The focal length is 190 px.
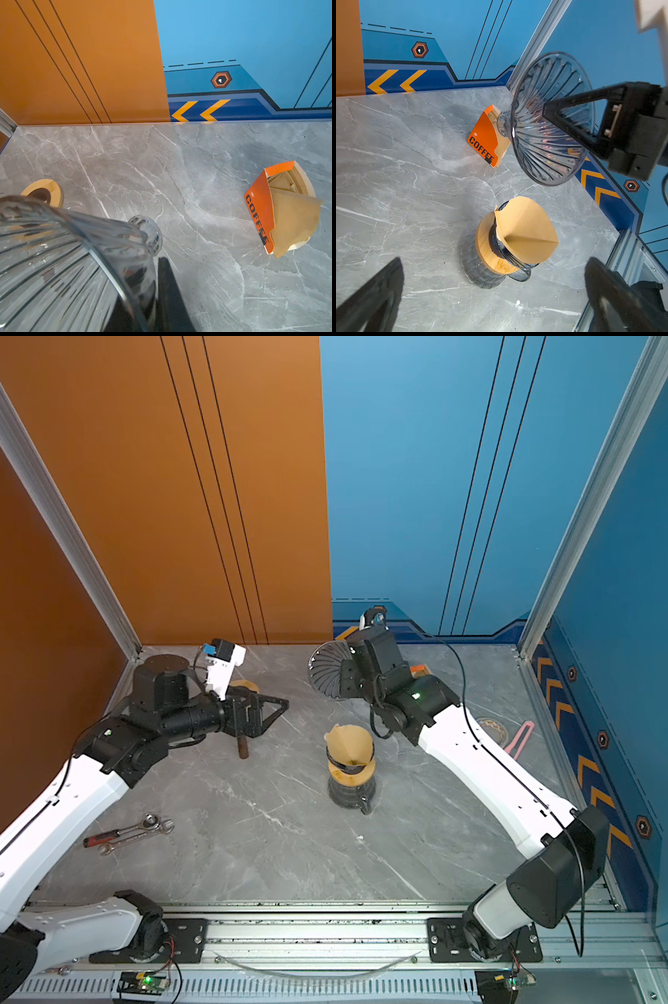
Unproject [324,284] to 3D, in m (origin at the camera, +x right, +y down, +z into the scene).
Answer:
(0.264, 0.185, 0.338)

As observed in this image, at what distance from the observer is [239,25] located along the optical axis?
358 mm

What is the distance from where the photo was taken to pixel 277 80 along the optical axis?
443 mm

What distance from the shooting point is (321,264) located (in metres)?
0.35

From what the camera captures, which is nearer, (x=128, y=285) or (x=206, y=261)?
(x=128, y=285)

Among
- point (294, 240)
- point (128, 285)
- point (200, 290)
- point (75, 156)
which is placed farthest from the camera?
point (75, 156)

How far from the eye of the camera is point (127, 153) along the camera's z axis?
1.712 ft

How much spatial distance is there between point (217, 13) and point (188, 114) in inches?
9.54

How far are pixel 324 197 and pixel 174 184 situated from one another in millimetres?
305

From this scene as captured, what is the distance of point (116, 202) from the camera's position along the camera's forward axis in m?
0.46

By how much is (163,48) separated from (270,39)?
21.3 centimetres

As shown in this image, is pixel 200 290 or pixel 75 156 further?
pixel 75 156

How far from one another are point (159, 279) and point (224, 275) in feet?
1.09

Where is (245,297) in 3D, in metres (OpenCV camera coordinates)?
(0.137, 0.214, 0.341)

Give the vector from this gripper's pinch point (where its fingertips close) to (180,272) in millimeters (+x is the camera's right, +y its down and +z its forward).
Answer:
(34, 145, 274)

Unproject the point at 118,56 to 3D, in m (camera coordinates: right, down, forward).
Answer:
(-0.112, -0.242, 0.425)

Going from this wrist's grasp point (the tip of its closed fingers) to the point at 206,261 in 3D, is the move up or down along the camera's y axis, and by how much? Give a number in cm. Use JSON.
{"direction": "down", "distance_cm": 12.6}

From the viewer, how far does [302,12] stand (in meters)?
0.34

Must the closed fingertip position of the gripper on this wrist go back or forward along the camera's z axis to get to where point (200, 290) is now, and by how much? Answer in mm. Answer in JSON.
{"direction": "forward", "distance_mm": 257}

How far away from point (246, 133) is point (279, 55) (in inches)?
6.81

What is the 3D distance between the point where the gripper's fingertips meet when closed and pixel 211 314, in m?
0.32

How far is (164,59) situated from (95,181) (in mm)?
333

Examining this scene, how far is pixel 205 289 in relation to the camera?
352 mm

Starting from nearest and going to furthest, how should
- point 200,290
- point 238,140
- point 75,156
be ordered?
point 200,290 → point 238,140 → point 75,156

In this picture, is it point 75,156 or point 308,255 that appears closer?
point 308,255

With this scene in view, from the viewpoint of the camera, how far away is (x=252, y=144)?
1.590 ft

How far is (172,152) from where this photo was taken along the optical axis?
504mm
